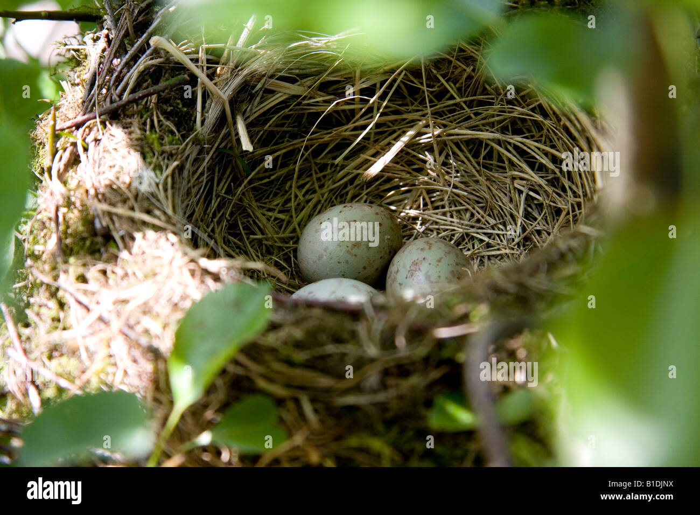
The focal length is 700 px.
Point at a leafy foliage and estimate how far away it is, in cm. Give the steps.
Position in the image: (86, 429)
Edges: (25, 442), (146, 417)
Apparent size = sqrt((146 - 25)^2 + (442 - 417)^2) = 124 px
True size ≈ 3.2 cm
Depth = focal length * true size / apparent size = 700 * 3.2 / 124 = 18.1 cm
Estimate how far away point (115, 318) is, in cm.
24.0
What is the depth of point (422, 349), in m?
0.216
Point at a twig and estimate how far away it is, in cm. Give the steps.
Position in the image: (483, 392)
Edges: (485, 328), (490, 465)
Apparent size = sqrt((490 - 485)^2 + (465 - 328)^2) = 137 px
True size ≈ 3.0 cm
Depth = focal length * true size / apparent size = 700 * 3.0 / 137 = 15.3 cm
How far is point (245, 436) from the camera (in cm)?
20.0
